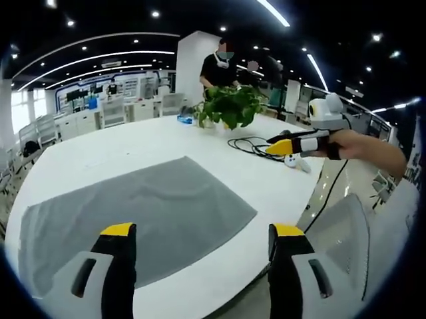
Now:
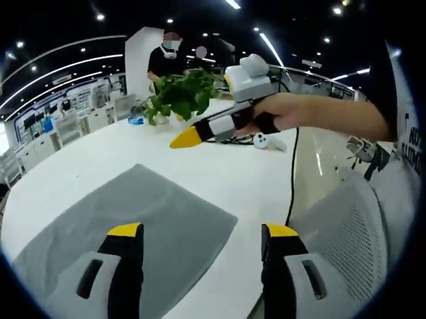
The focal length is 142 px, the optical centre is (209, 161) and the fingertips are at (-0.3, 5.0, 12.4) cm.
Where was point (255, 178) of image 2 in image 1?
[279, 188]
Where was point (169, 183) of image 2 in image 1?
[210, 176]
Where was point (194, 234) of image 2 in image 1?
[221, 217]
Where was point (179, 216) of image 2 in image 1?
[212, 202]
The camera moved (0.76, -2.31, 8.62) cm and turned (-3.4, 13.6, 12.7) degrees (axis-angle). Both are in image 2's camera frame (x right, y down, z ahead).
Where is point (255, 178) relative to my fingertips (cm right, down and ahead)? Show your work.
In image 1: (279, 188)
Lens distortion: too large to triangulate
Depth ~ 36.2 cm
Right of the camera ~ 12.3 cm
Down from the camera ~ 4.5 cm
Offset = (right, down, depth) - fingertips = (12.3, 4.5, 36.2) - (-0.3, 5.0, 12.4) = (12.6, -0.5, 23.8) cm
Between the fingers? no
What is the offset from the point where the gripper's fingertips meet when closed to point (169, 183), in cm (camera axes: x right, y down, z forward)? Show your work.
In image 1: (210, 176)
Lens distortion: small
Corrected for the turn = (210, 176) rotated by (3.4, -13.6, -12.7) degrees = (179, 171)
Disparity in y = 171 - 183 = -12 px
Pixels from centre = 171 - 161 = 10 px
Depth = (focal length * move down - pixels from centre * move ahead) / disparity = (142 * (-2.31) - 10 * 8.62) / (-12) = (-328.02 - 86.2) / (-12) = -414.22 / (-12) = 34.5 cm
Right of the camera ~ -10.1 cm
Down from the camera ~ 5.4 cm
Offset = (right, down, depth) - fingertips = (-10.1, 5.4, 34.5) - (-0.3, 5.0, 12.4) = (-9.8, 0.4, 22.1) cm
Between the fingers? no
